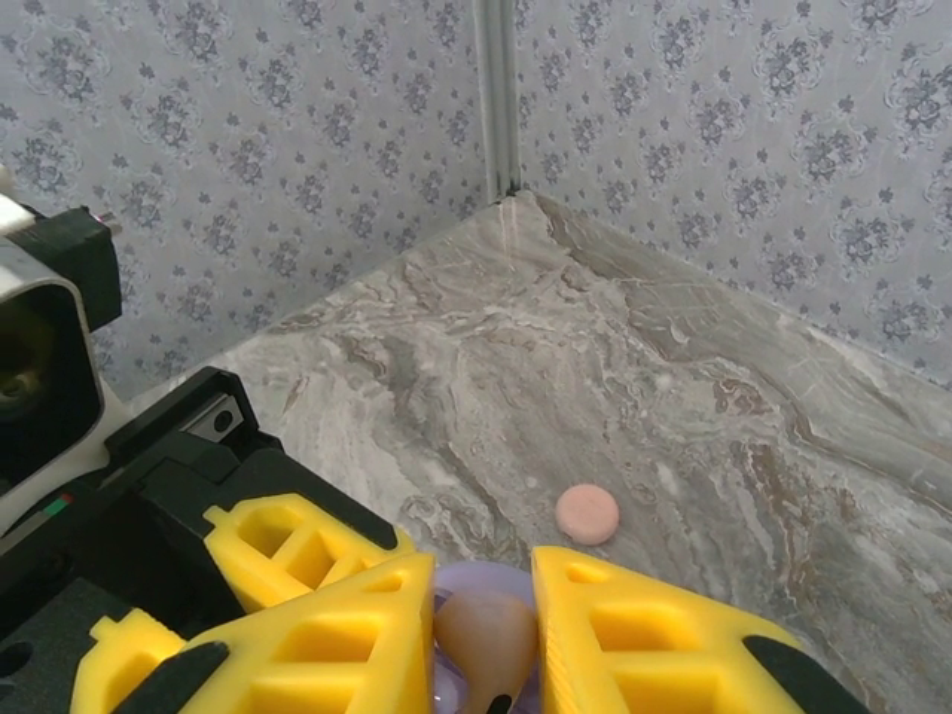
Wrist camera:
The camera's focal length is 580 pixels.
- Which of these is closer to the viewer: the pale pink earbud or the pink disc? Use a full sentence.
- Of the pale pink earbud and the pink disc, the one in front from the camera's view is the pale pink earbud.
- I'm curious how wide the pink disc is. (in millimetres) A rough figure will do. Use a full sentence.
- The span of the pink disc from edge to edge is 50 millimeters.
